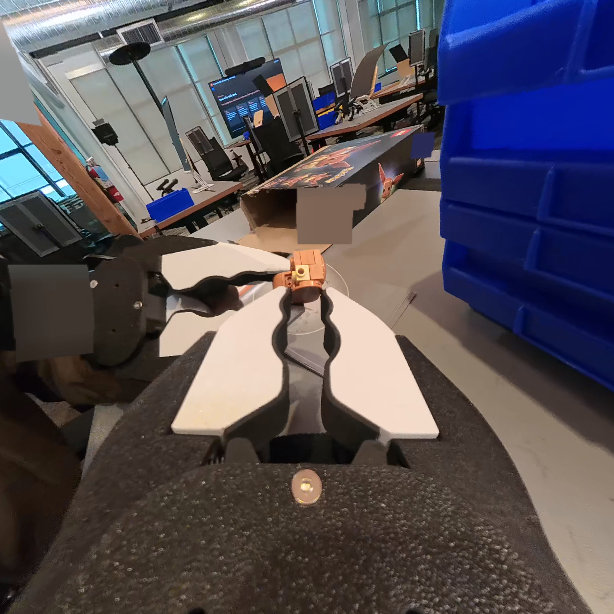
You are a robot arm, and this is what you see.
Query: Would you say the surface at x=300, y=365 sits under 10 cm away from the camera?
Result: no
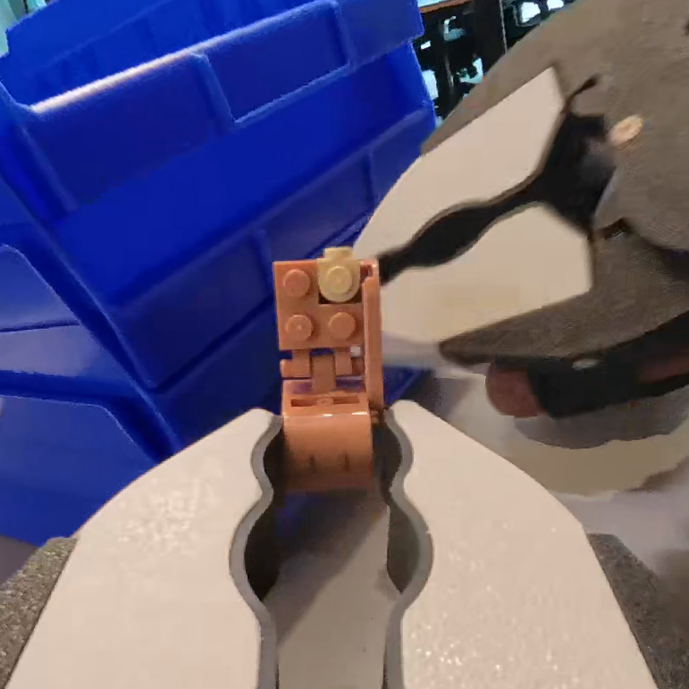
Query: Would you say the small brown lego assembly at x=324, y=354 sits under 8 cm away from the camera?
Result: no
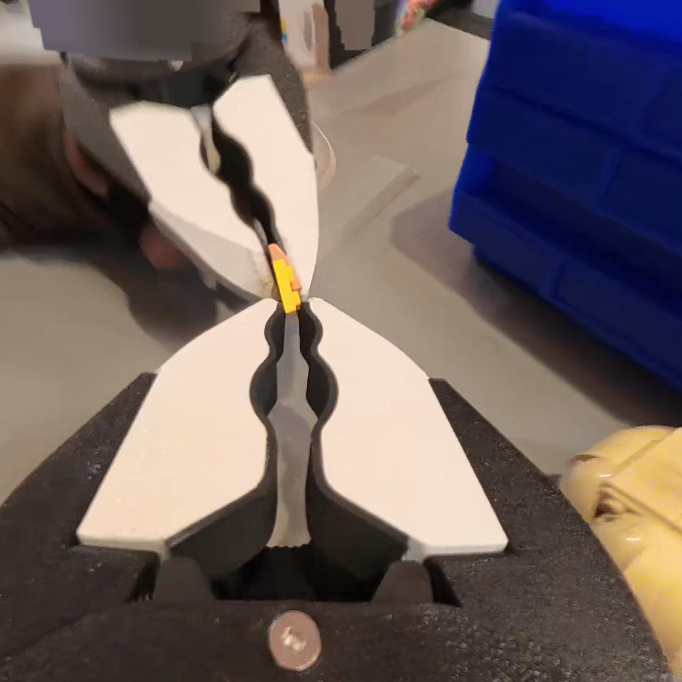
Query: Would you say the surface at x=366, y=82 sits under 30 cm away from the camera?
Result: no
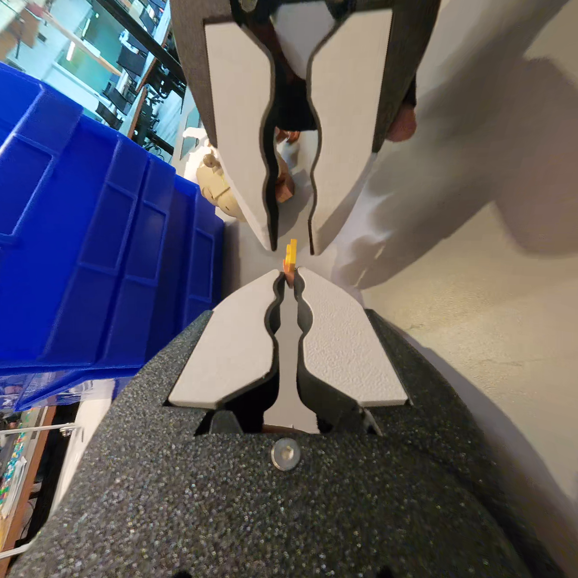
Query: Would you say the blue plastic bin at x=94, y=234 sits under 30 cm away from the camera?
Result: yes
